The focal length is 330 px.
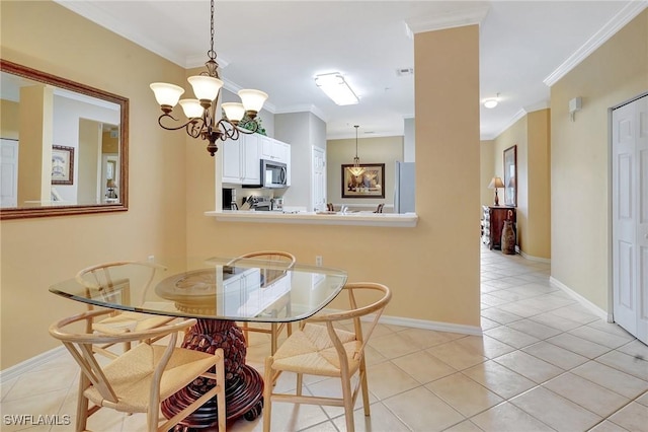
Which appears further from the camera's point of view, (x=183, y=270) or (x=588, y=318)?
(x=588, y=318)

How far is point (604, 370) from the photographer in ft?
7.34

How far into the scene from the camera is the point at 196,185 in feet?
12.1

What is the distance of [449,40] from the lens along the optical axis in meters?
2.80

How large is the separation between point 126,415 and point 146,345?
1.79 feet

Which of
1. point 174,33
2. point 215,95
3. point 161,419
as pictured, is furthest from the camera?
point 174,33

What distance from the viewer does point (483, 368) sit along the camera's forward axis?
2.26 metres

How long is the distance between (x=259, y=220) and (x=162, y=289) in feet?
5.46

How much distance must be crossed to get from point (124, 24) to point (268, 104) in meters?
2.74

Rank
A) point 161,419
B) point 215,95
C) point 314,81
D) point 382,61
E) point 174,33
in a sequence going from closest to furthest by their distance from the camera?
point 161,419
point 215,95
point 174,33
point 382,61
point 314,81

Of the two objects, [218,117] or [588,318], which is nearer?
[588,318]

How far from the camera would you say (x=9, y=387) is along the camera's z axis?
2.06 m

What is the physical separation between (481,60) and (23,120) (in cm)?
425

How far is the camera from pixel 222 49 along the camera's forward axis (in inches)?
134

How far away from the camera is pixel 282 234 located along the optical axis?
3393 mm

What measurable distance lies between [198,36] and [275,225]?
1.95 m

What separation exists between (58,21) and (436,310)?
3755 millimetres

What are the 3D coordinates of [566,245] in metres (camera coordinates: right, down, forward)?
(2.90, 0.36, 3.91)

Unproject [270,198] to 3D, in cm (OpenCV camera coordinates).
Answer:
(-93, -31, 573)

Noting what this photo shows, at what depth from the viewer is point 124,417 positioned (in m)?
1.77

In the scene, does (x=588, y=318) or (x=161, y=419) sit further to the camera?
(x=588, y=318)

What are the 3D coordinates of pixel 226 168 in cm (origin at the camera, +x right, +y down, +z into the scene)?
(-120, -58, 404)

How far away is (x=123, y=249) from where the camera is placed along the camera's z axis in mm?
2977
